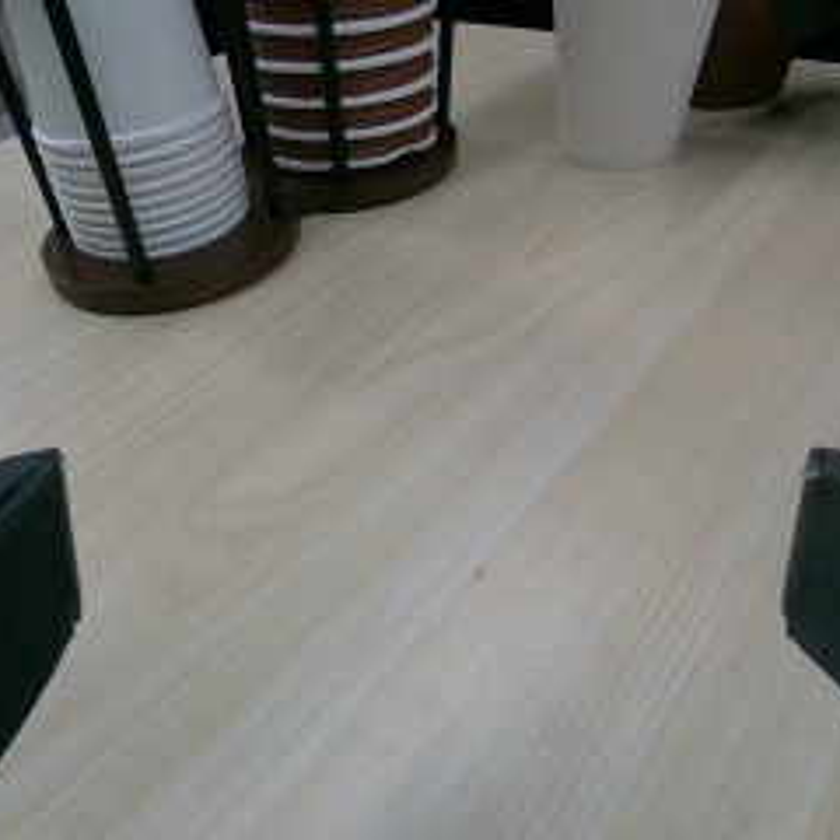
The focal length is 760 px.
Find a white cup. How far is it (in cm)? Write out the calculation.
Location: (631, 43)
Edges: (561, 84), (691, 84)
Apparent span = 691 - 561 = 130 px
True span ≈ 5.4 cm
Depth = focal length · true span / apparent span = 760 · 5.4 / 130 = 31.6 cm
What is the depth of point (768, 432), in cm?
21.1
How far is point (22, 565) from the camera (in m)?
0.078
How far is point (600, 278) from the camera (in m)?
0.278
